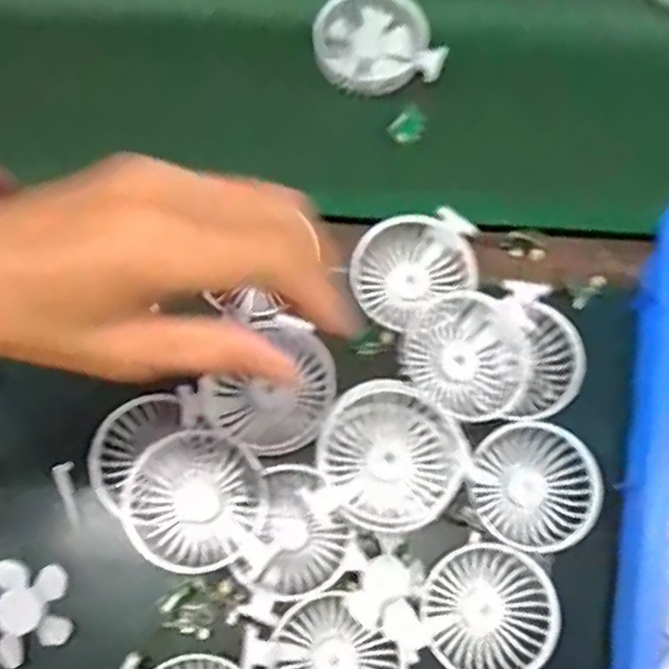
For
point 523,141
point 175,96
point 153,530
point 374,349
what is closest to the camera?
point 153,530

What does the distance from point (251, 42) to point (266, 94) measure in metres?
0.046

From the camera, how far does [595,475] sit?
48.9 cm

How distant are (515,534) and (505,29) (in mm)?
451

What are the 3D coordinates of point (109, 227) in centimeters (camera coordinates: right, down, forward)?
(-6.7, -3.2, 20.9)

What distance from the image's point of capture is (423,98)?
2.231ft

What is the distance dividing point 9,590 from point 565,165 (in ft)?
2.206

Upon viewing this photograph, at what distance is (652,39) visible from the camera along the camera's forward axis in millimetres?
709

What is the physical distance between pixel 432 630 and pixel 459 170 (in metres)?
0.465

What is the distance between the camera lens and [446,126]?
70.5 cm

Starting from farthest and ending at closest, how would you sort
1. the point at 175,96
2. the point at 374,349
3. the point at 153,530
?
the point at 175,96 → the point at 374,349 → the point at 153,530

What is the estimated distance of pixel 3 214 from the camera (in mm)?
219

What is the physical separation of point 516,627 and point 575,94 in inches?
20.73

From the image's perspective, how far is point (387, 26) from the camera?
1.941 feet

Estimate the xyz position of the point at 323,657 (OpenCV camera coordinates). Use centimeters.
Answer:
(-0.8, 21.9, 45.9)

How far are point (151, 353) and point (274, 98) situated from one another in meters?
0.509

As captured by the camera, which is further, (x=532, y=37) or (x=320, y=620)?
(x=532, y=37)

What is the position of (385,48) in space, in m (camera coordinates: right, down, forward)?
(0.041, -0.231, 0.584)

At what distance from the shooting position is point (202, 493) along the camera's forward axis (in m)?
0.463

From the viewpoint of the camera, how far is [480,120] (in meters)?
0.715

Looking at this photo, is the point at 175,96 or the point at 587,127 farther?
the point at 587,127

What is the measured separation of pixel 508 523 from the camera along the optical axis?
0.496m

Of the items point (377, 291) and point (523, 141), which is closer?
point (377, 291)
